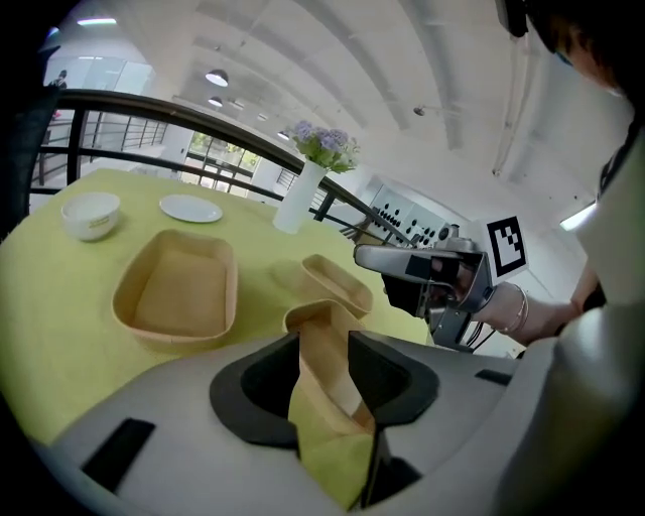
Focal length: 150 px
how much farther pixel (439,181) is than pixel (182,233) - 2.8 m.
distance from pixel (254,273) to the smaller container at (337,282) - 0.2 m.
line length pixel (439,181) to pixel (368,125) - 2.8 m.
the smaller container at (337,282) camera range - 0.4 m.
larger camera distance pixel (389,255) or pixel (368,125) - Pixel (368,125).
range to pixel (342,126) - 4.3 m.
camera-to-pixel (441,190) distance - 3.0 m.
